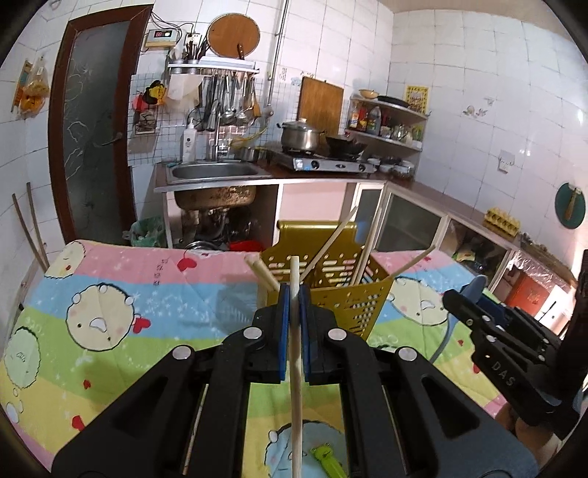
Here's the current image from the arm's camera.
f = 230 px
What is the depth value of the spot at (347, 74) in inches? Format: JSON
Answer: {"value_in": 63.3}
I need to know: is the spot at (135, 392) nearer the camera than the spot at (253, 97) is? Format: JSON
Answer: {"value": true}
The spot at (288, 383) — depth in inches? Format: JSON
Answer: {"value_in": 9.3}
